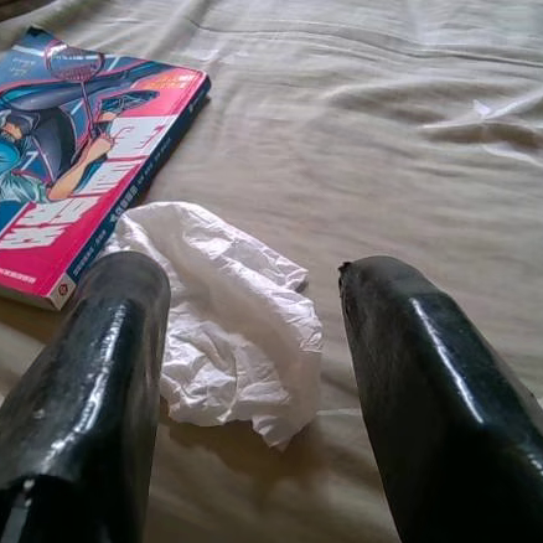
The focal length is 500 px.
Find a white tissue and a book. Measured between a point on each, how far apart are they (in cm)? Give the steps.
White tissue: at (242, 356), depth: about 22.6 cm
Book: at (5, 197), depth: about 29.1 cm
Gap across the image: about 16.4 cm
Depth gap = 29.1 - 22.6 = 6.5 cm
Straight-line distance = sqrt(gap across the image^2 + depth gap^2) = sqrt(16.4^2 + 6.5^2) = 17.6 cm
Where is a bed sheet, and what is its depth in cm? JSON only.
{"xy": [463, 139], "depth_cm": 33.5}
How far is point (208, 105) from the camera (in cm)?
35.4
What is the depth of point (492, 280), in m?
0.27
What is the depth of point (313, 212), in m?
0.30
